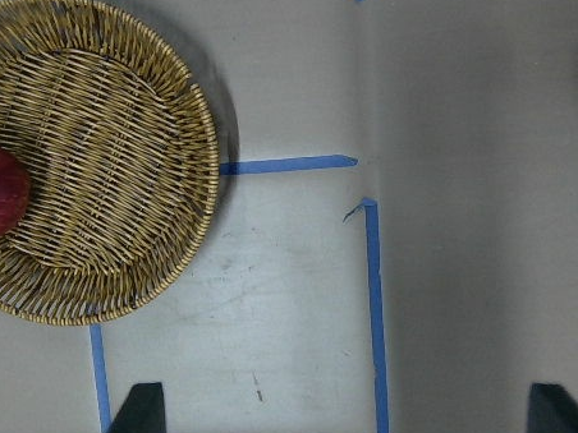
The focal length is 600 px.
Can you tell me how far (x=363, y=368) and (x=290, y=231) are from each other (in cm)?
12.7

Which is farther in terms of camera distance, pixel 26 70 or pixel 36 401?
pixel 36 401

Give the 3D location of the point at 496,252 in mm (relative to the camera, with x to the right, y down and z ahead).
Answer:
(161, 28, 462)

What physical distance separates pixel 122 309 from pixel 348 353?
0.182 metres

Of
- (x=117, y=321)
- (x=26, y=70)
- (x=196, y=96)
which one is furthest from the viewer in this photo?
(x=117, y=321)

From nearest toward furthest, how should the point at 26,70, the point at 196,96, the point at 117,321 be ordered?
the point at 196,96
the point at 26,70
the point at 117,321

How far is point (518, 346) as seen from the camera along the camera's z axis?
18.62 inches

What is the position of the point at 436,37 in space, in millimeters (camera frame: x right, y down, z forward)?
(109, -132, 438)

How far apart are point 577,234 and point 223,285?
27.9 cm

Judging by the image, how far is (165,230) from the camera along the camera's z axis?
47.3 cm

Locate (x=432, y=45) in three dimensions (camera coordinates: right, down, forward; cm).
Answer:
(10.7, -12.7, 44.0)

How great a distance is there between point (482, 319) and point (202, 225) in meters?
0.231

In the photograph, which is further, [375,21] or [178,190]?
[178,190]

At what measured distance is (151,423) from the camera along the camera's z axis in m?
0.129

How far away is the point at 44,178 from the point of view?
48.2 centimetres

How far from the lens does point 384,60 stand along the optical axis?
44.5 centimetres

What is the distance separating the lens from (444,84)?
0.444m

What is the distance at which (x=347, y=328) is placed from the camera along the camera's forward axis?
1.587 ft

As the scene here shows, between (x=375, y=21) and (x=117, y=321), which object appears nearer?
(x=375, y=21)

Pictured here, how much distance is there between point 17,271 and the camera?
0.487m

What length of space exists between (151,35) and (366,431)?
354 mm

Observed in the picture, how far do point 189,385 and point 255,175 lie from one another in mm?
187

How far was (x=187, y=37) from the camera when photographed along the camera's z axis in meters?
0.457
